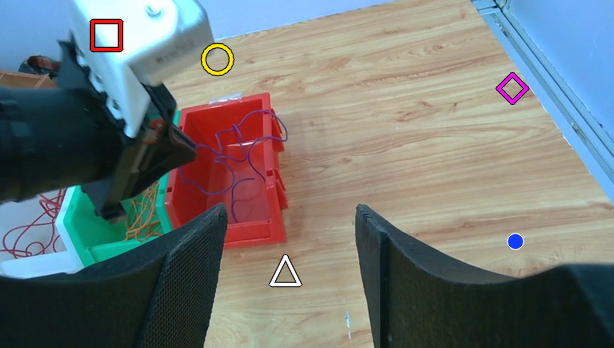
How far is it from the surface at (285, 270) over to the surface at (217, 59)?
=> 42.1 cm.
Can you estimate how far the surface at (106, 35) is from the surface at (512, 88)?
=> 47.6 cm.
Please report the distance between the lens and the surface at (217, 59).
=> 58.1 cm.
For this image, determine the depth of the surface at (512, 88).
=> 42.4 cm.
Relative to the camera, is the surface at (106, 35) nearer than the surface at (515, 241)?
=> Yes.
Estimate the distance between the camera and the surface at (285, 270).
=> 34.9 cm.
